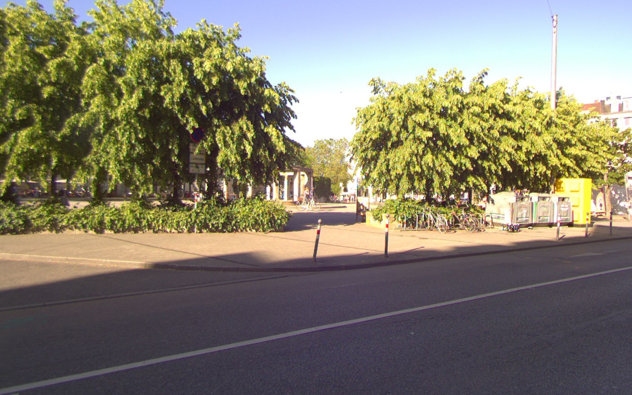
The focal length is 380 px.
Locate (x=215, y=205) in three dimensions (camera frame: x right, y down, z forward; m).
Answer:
(-3.73, 0.29, 14.24)

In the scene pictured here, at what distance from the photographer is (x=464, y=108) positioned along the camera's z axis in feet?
54.3

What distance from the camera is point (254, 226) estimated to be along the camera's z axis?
47.1ft

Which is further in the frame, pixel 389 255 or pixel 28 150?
pixel 28 150

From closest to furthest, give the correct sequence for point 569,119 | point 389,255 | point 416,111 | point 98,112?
point 389,255 < point 98,112 < point 416,111 < point 569,119

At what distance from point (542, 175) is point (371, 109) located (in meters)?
9.95

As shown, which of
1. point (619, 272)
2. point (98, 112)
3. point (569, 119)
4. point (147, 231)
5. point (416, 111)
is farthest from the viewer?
point (569, 119)

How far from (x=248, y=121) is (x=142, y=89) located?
137 inches

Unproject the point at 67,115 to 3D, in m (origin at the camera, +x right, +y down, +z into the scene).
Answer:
(-7.62, -2.45, 11.92)

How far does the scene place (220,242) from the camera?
1102cm

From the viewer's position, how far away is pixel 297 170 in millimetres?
35085

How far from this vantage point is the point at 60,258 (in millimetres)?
8869

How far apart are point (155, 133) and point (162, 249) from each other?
4634 millimetres

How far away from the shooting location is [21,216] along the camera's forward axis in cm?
1252

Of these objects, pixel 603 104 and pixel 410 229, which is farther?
pixel 603 104

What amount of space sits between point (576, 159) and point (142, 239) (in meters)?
21.5

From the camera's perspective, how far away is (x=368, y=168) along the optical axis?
17600 millimetres

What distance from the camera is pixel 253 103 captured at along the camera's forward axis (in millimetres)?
14334

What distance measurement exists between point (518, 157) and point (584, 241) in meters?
6.08

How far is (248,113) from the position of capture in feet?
45.8

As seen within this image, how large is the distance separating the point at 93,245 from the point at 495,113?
16953mm

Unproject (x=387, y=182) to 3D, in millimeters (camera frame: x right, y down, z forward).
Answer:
(3205, -627, 16560)

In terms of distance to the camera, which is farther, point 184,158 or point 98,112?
point 184,158
